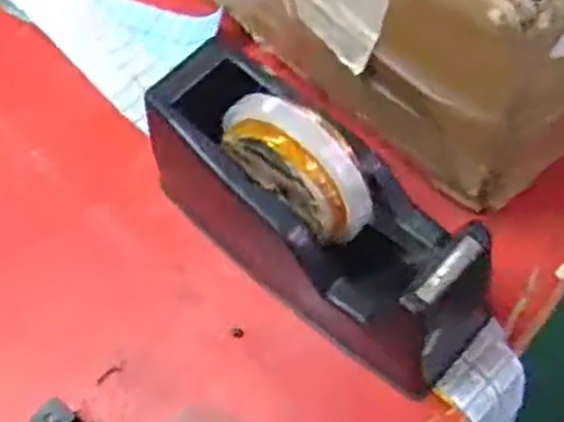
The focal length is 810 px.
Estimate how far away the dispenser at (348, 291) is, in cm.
42.7
